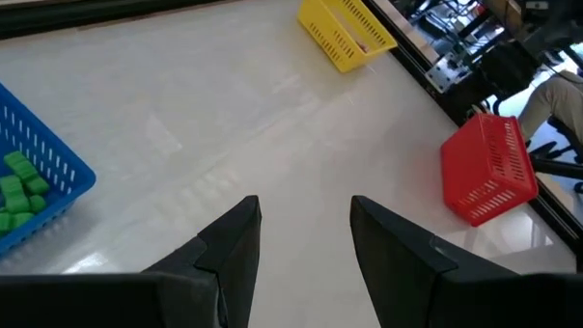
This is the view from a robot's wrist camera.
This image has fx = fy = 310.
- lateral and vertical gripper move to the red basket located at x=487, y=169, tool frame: 27 centimeters to the right / 10 centimeters down.
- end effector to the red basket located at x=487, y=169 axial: 29 centimeters.
